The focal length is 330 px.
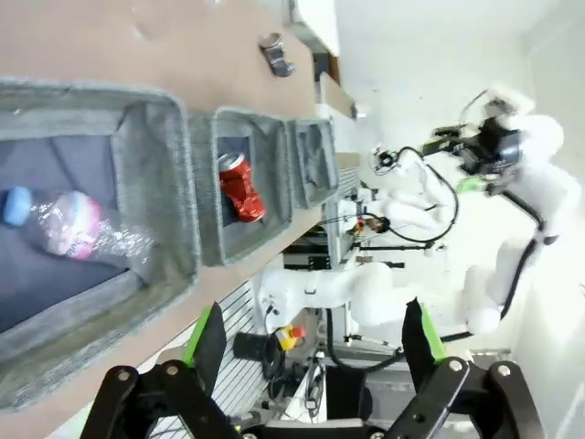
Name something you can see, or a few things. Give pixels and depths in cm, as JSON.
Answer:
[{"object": "bottle", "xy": [63, 224], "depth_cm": 24.0}]

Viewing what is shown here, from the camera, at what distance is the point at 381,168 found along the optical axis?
1.94 metres

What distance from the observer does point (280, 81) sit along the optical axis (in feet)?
2.63

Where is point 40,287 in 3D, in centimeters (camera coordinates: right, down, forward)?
(-24.5, 6.0, 24.7)

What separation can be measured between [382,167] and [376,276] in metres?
1.17

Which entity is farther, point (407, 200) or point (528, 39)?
point (528, 39)

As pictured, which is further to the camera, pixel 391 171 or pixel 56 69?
pixel 391 171

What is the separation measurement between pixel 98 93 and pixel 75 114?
6.6 centimetres

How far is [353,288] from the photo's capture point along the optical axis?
92.2cm

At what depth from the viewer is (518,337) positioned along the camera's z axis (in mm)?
3166

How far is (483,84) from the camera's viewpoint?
3.00 m

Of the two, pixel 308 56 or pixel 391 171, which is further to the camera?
pixel 391 171

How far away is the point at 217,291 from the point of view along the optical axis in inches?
21.84

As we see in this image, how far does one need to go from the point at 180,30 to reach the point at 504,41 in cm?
385.8

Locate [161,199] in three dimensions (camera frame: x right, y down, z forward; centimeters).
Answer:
(-15.7, -2.9, 36.6)

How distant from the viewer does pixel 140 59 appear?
36.4 cm

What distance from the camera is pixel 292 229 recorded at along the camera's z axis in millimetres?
906

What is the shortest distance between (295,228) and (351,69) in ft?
10.57
